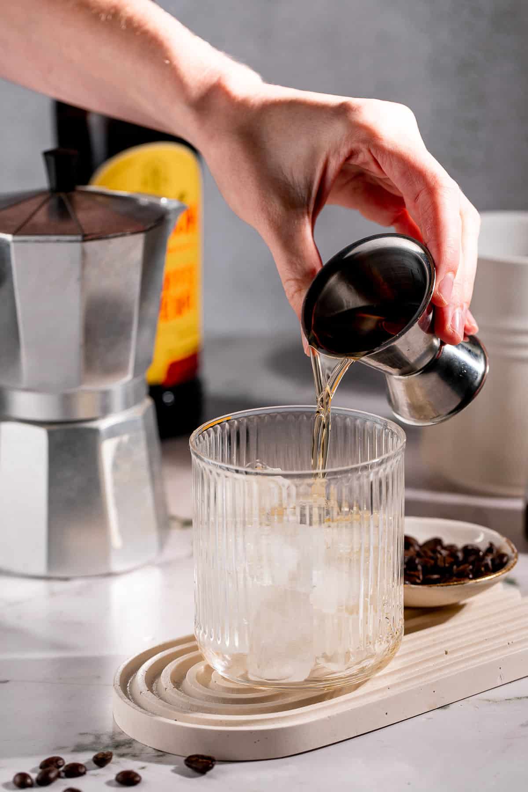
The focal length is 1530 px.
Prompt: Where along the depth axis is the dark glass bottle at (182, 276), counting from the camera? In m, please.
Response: 0.86 meters

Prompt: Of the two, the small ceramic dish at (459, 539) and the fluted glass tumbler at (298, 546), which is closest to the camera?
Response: The fluted glass tumbler

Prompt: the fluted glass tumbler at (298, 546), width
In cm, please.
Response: 8 centimeters

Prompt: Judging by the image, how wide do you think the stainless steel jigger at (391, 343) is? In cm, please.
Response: 5 centimeters

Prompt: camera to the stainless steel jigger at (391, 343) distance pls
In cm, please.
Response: 55 centimeters

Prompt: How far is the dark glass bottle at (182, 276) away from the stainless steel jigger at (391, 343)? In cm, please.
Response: 32 centimeters

